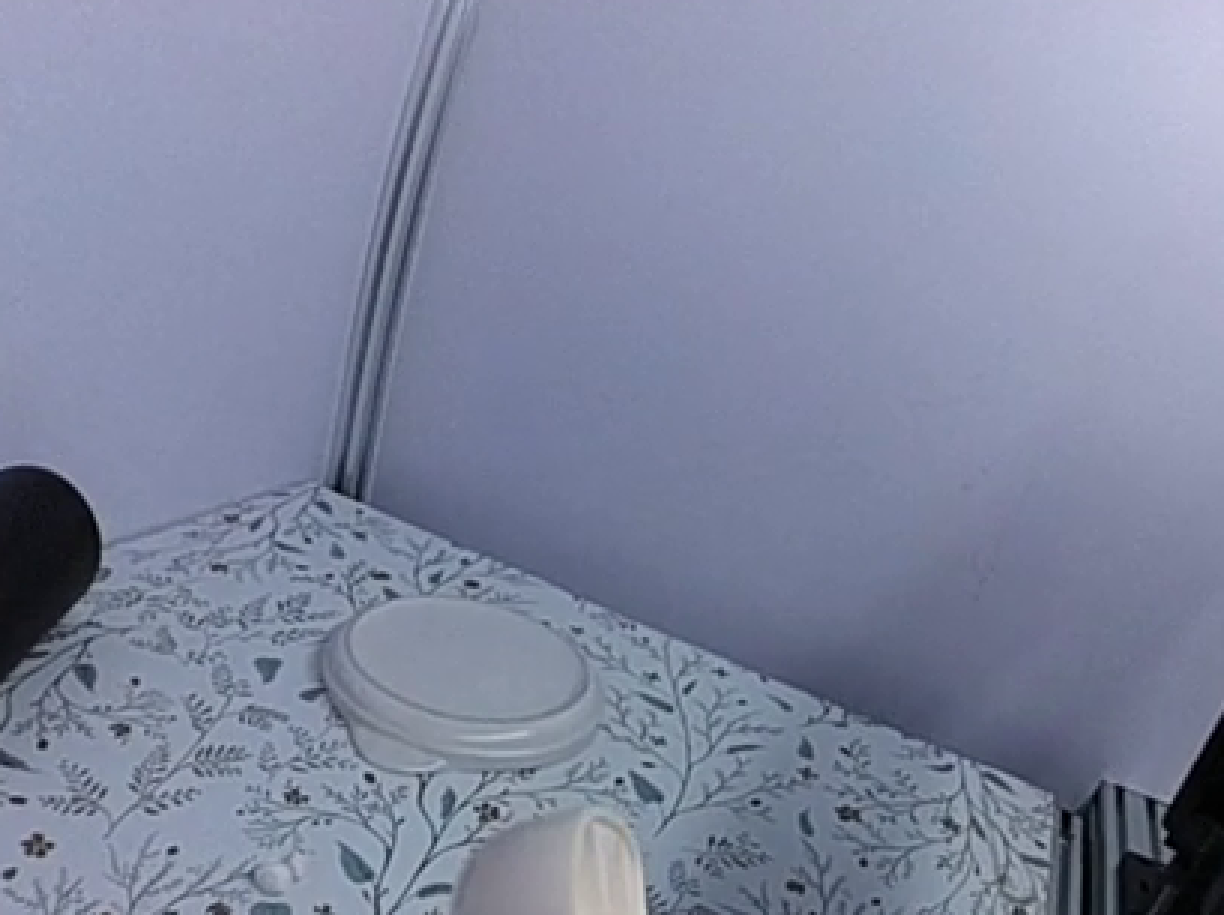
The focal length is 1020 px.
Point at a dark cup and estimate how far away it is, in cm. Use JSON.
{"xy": [7, 563], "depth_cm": 45.6}
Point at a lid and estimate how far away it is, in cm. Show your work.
Position in the image: (438, 683)
Opposite edges: (327, 684), (597, 684)
Apparent size = 597 - 327 = 270 px
Real size: about 17.0 cm
Distance from the camera = focal length * real size / apparent size = 1020 * 17.0 / 270 = 64.2 cm
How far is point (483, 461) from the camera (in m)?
0.88
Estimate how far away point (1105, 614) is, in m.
0.76
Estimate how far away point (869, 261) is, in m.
0.74
